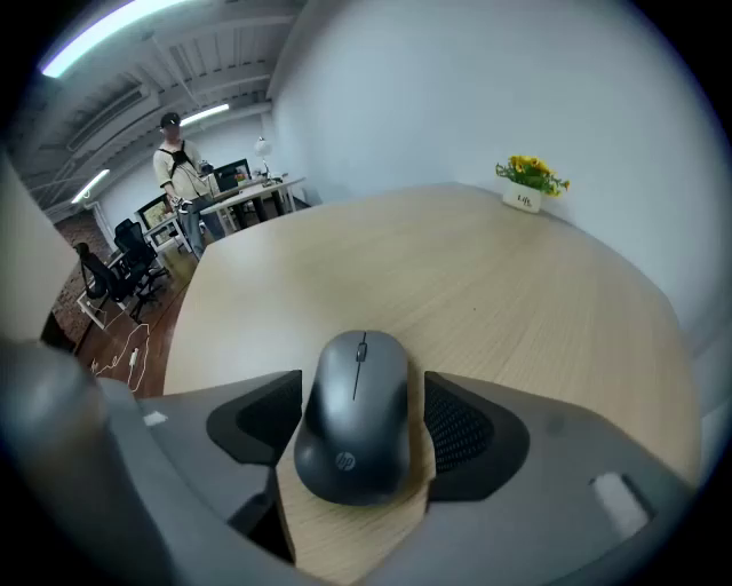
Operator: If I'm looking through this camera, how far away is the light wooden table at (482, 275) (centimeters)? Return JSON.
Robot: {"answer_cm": 19.0}
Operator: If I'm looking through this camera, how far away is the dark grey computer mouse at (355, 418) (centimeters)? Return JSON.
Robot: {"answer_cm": 7.2}
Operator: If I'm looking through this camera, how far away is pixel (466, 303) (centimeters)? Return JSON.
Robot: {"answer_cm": 16.0}
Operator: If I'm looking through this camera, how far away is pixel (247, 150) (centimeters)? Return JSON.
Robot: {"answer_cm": 331.7}
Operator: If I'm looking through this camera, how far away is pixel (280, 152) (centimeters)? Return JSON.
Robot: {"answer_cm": 304.1}
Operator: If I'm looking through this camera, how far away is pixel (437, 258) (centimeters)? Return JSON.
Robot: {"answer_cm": 22.3}
